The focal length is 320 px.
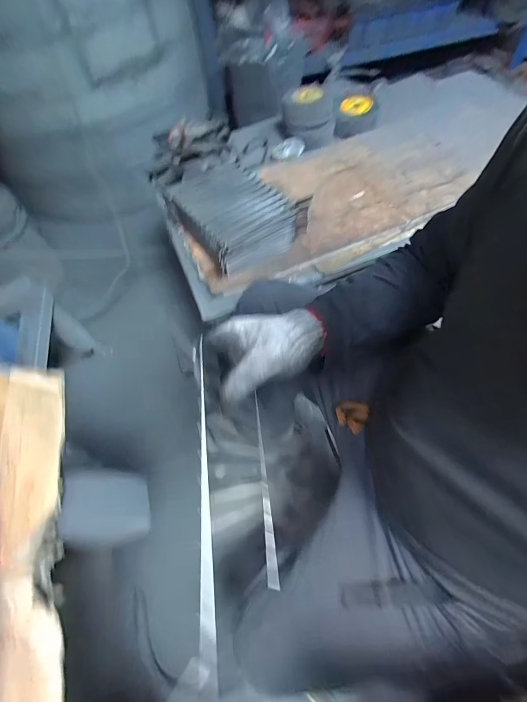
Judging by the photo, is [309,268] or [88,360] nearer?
[309,268]

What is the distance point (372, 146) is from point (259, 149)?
12.76 inches

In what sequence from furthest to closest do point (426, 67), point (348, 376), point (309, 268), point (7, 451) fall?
1. point (426, 67)
2. point (309, 268)
3. point (348, 376)
4. point (7, 451)

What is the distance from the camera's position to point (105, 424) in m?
1.00

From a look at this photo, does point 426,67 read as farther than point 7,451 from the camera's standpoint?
Yes

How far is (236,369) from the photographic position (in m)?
0.32

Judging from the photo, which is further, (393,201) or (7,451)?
(393,201)

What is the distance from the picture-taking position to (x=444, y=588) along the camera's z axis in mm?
384

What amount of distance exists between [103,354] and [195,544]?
2.268 ft

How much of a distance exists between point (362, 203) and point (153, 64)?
1.14 metres

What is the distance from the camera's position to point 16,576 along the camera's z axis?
22.2 centimetres

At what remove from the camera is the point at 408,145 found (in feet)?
2.98

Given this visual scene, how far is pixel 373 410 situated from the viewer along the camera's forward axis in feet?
1.59

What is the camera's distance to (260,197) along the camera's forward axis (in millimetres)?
686

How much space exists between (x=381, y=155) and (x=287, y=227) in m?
0.45

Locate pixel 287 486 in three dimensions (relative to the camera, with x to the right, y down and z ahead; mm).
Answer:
(69, 392, 912)

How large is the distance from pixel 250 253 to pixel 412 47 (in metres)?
2.26

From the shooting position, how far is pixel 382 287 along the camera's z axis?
1.307 ft

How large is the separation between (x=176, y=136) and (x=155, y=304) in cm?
54.1

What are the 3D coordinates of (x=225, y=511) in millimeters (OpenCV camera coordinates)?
(-100, 423, 830)

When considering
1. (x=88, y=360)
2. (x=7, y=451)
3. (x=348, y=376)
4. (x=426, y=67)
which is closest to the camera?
(x=7, y=451)

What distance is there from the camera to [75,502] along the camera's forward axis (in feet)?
0.93

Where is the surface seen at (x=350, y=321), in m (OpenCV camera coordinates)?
(0.104, -0.035, 0.376)
